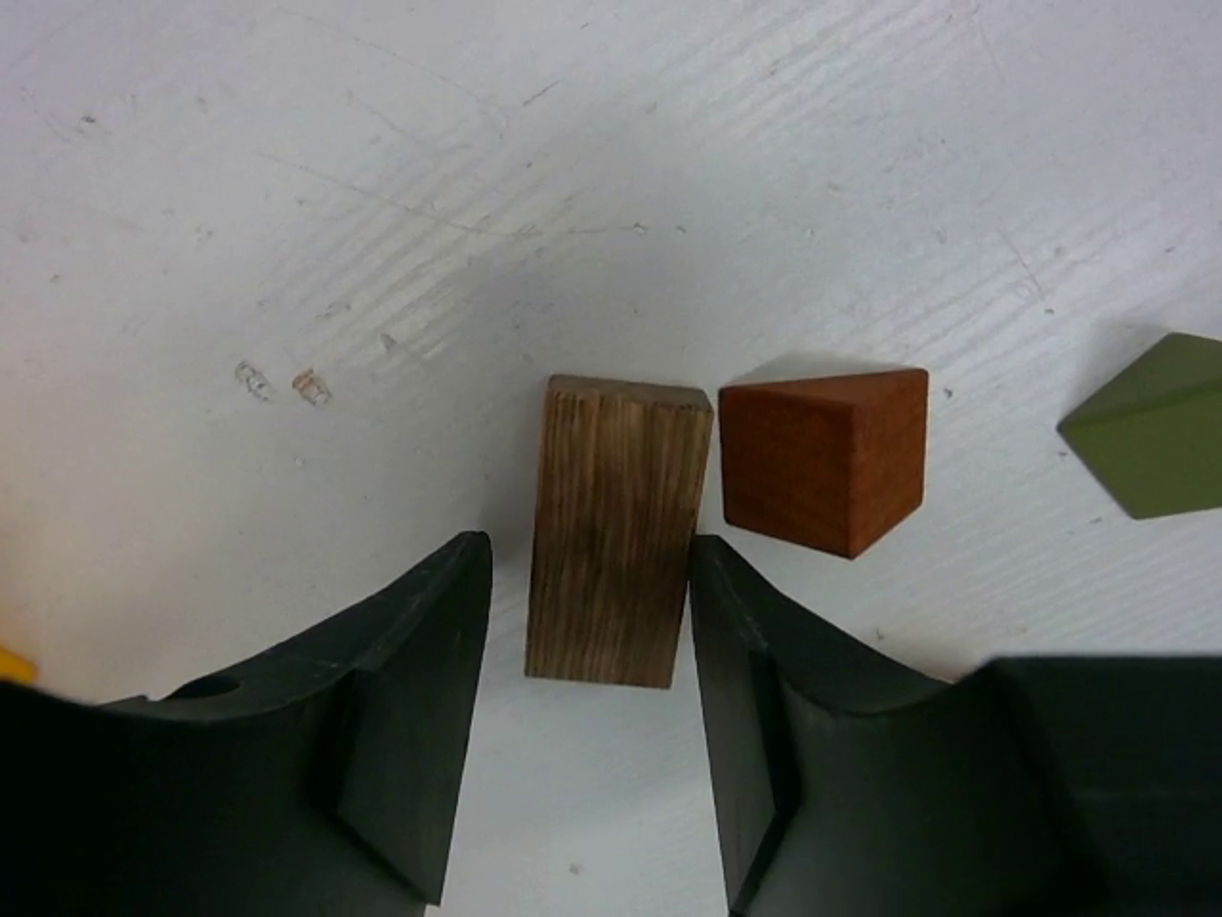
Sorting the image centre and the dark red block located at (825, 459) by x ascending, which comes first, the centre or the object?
the centre
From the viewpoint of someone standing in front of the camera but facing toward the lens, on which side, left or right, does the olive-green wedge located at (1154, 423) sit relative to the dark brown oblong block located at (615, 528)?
left
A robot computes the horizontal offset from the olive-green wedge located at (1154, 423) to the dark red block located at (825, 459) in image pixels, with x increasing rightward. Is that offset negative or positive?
negative
